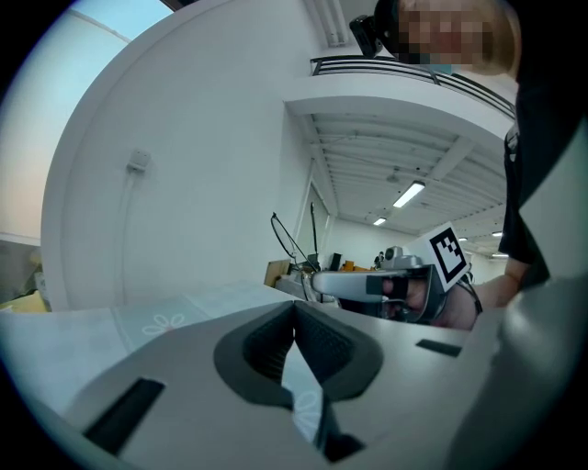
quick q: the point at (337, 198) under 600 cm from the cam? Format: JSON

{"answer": true}

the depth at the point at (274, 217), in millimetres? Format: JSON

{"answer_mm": 1459}

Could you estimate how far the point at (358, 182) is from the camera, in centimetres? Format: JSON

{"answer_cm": 277.9}

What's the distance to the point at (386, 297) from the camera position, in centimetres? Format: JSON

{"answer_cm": 12.8}

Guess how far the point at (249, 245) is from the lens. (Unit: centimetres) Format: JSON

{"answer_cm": 117.8}

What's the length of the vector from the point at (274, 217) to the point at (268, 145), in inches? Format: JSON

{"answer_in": 27.7}

